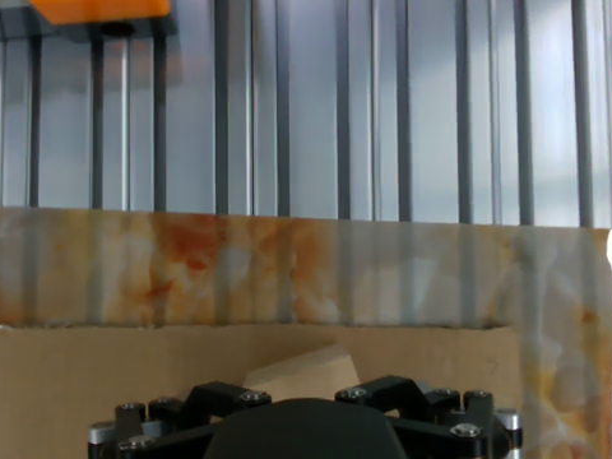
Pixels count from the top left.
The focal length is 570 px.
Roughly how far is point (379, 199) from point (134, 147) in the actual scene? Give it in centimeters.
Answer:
Close to 16.3 centimeters.
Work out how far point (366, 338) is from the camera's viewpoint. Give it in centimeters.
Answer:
It's about 36.8 centimeters away.
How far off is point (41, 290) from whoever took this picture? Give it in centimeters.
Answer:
36.4 centimeters or so.
